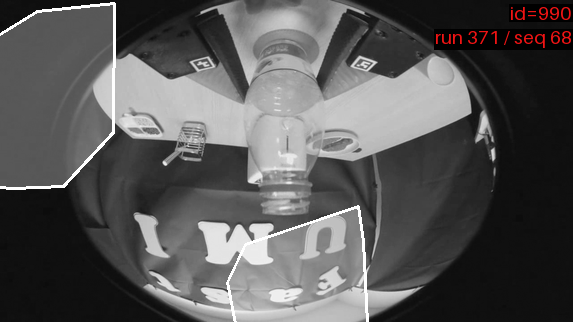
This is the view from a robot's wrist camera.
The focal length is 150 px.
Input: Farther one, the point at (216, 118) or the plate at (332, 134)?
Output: plate at (332, 134)
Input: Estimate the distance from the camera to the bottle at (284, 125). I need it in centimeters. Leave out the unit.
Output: 9.3
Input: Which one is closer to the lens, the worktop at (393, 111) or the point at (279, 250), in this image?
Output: worktop at (393, 111)
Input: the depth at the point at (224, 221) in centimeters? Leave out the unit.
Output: 54.4
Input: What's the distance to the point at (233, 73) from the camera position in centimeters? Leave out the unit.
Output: 8.8
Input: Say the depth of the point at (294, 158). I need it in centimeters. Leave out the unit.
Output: 9.2
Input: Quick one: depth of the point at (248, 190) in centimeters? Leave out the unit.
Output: 61.0
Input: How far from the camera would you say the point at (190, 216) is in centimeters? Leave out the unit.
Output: 49.0
